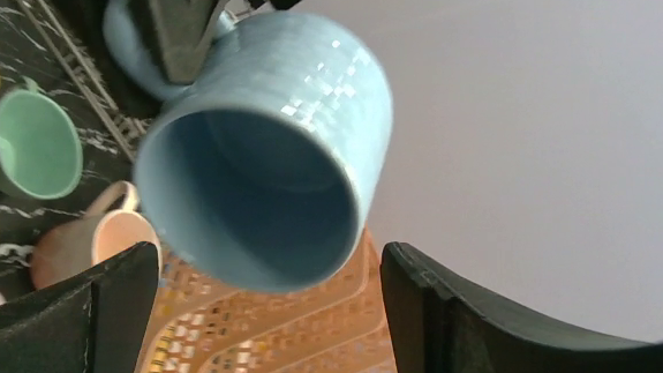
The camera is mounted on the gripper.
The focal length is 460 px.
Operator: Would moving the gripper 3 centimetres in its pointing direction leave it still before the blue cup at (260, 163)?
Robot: Yes
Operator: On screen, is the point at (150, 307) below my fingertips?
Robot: Yes
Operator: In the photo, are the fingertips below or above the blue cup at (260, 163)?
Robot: Below
